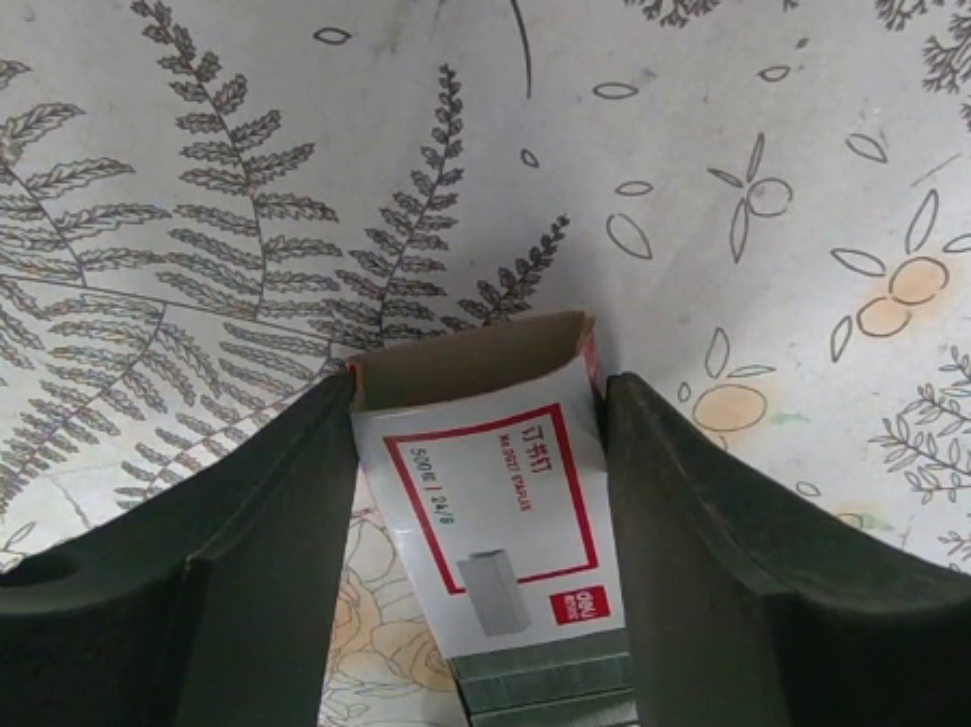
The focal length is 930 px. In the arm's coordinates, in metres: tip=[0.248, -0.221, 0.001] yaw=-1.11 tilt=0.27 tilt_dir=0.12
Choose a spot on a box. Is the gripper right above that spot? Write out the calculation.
Box: pixel (475, 423)
Where the gripper would land: (483, 387)
Offset right in the image ≈ -0.002 m
Offset up in the image ≈ 0.004 m
Image right, in the arm's axes = (cos(yaw), sin(yaw)) = (cos(-1.11), sin(-1.11)) = (0.445, -0.896)
Image up, in the arm's axes = (-sin(yaw), cos(yaw)) = (0.896, 0.445)
Move = offset right × image right + offset up × image up = -0.002 × (0.445, -0.896) + 0.004 × (0.896, 0.445) = (0.003, 0.004) m
New position = tip + move = (0.248, -0.221) + (0.003, 0.004) = (0.251, -0.217) m
Length of the move = √(0.003² + 0.004²) = 0.005 m
Lined up (within 0.02 m)? 0.005 < 0.02, so yes
